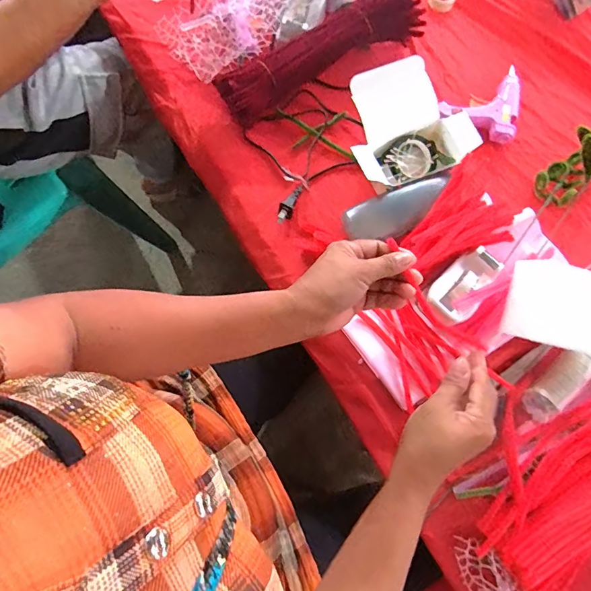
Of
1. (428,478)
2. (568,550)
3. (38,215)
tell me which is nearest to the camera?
(428,478)

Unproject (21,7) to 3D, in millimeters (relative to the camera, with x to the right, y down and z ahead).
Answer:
(-291, -306, 438)

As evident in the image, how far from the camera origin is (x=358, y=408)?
1.593 feet

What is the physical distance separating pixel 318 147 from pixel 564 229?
336 millimetres

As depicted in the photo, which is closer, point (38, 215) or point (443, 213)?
point (443, 213)

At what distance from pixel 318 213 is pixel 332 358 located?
18.6cm

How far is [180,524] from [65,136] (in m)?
0.618

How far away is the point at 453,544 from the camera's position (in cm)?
45.1

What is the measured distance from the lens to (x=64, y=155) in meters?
0.653

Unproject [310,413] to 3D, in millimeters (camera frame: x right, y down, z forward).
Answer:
(36, 284, 992)

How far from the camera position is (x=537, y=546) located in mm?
418

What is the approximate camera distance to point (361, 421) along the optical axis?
48.2 centimetres

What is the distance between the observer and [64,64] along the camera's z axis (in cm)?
59.8

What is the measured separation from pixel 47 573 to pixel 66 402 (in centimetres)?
7.8

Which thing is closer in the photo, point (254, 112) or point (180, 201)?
point (254, 112)

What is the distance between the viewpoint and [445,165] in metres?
0.522

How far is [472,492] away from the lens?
456 millimetres

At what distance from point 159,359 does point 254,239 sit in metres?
0.209

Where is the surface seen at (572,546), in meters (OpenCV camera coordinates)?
(0.278, 0.252, 0.415)

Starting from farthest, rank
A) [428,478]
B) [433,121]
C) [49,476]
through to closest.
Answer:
1. [433,121]
2. [428,478]
3. [49,476]

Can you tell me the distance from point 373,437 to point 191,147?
44.1cm

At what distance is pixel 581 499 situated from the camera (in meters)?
0.433

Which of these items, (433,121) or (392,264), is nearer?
(392,264)
